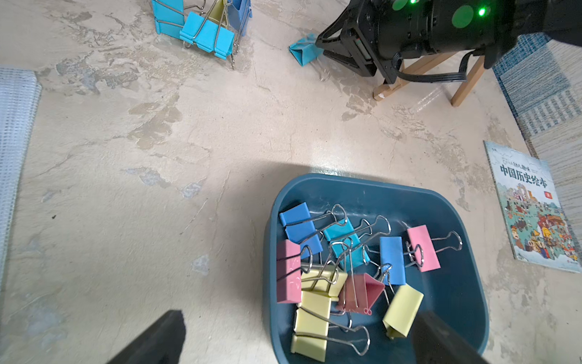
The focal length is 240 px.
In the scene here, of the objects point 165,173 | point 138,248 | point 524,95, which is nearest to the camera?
point 138,248

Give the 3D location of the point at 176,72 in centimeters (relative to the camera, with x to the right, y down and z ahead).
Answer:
(-12.9, -11.7, 28.3)

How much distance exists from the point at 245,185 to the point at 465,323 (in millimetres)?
279

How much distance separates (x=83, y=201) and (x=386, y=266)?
29.6 cm

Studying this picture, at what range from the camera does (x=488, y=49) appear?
0.191 metres

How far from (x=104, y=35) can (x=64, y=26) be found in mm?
33

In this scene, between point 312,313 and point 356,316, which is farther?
point 356,316

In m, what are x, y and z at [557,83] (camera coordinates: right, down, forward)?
(0.646, -0.223, 0.556)

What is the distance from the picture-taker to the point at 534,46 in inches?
23.76

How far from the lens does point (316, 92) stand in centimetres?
35.3

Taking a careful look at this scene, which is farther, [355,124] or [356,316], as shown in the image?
[355,124]

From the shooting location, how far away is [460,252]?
27.6 cm

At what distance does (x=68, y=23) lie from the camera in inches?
10.15

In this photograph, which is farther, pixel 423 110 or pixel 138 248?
pixel 423 110

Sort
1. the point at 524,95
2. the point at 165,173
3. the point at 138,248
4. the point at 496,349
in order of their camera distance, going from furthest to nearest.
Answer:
1. the point at 524,95
2. the point at 496,349
3. the point at 165,173
4. the point at 138,248

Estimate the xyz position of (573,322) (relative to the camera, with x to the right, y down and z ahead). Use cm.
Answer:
(48.3, 22.4, 38.7)

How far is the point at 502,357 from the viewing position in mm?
309

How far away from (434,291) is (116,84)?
423 millimetres

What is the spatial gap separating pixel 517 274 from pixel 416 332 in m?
0.443

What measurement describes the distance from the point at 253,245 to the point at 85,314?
0.133 metres

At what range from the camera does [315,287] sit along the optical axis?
235mm

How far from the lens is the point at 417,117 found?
1.399 feet

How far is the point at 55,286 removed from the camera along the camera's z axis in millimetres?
184
